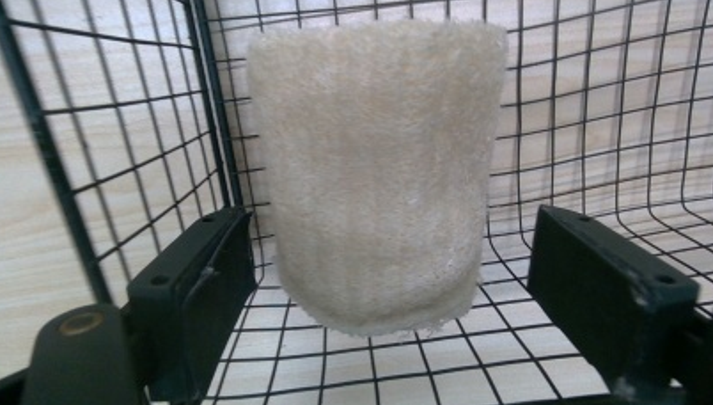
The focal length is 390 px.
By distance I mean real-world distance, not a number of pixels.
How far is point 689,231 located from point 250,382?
0.666ft

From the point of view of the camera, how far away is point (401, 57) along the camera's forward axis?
73mm

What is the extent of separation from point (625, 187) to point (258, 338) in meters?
0.17

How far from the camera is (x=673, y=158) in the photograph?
0.497 feet

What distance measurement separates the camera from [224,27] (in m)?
0.13

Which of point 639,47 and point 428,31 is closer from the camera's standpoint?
point 428,31

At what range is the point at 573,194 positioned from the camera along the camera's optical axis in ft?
0.51

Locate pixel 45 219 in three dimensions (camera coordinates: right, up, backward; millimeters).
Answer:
(-123, -7, -150)

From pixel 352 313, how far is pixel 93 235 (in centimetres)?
12.0

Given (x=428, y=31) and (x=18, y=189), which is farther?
(x=18, y=189)

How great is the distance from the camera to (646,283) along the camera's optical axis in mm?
65

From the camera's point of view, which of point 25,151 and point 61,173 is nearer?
point 61,173

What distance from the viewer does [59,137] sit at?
14.0 centimetres

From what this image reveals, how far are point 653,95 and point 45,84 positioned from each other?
0.22 meters

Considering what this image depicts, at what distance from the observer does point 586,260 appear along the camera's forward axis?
0.255ft

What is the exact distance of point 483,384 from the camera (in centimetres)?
18.3

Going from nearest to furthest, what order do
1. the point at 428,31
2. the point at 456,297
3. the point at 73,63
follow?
the point at 428,31 → the point at 456,297 → the point at 73,63

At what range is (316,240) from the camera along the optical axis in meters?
0.09

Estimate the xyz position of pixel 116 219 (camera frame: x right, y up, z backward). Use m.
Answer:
(-0.095, -0.007, -0.151)

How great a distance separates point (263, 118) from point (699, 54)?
15.7cm

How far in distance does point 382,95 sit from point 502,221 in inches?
4.00

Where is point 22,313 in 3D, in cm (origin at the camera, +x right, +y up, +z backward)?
(-14.4, -4.8, -16.3)

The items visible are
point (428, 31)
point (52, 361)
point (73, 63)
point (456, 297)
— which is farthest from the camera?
point (73, 63)
